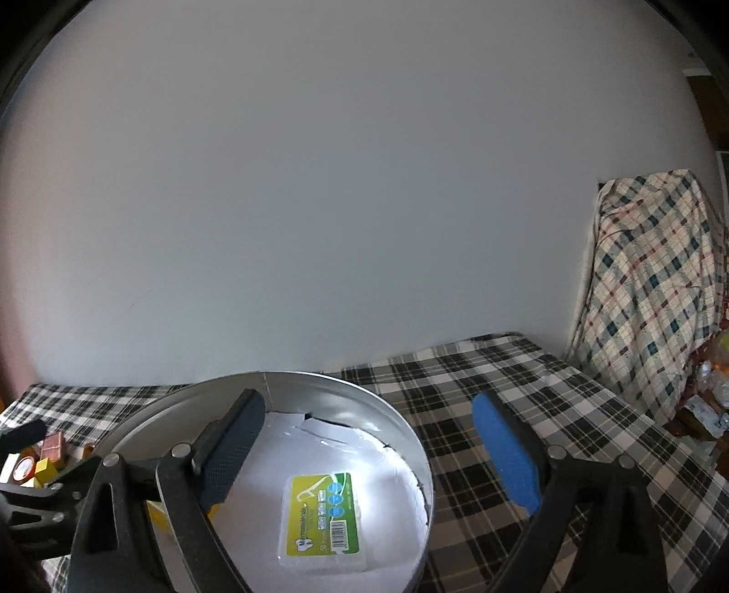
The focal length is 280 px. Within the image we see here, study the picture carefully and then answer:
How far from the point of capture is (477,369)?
355mm

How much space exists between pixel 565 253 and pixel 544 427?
357mm

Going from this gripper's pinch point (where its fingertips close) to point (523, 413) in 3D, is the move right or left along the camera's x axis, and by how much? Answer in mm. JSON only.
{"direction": "right", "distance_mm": 166}

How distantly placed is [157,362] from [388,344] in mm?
373

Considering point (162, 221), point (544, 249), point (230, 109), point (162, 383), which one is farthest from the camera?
point (544, 249)

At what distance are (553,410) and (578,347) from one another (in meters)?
0.320

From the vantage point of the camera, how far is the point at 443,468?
20.6cm

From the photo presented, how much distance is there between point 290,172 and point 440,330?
1.018 ft

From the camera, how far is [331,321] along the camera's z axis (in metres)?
0.383

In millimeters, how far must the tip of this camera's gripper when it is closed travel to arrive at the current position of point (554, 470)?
90

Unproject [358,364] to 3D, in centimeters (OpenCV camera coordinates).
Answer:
(-1.3, 7.3, 40.6)

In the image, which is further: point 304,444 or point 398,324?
point 398,324

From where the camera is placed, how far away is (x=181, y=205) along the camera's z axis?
300mm

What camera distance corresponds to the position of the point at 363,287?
1.234ft

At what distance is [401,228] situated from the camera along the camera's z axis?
14.18 inches

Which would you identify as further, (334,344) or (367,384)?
(334,344)

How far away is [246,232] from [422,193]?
0.239 meters

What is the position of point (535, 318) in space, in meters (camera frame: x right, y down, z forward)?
(0.305, 0.007, 0.445)

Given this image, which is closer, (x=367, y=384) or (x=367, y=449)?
(x=367, y=449)

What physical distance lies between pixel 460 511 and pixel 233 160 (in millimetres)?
444

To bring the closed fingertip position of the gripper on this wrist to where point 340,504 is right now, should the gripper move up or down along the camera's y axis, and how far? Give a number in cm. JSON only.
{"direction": "down", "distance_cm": 8.5}

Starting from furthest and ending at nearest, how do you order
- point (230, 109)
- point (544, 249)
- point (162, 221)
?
point (544, 249)
point (162, 221)
point (230, 109)

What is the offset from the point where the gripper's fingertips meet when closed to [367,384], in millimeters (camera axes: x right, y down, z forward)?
(0, 54, 226)

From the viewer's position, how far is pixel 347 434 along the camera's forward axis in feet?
0.806

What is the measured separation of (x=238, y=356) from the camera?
373 mm

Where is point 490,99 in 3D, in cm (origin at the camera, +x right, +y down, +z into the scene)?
(19.5, -33.9, 31.3)

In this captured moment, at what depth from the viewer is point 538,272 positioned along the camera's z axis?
418 mm
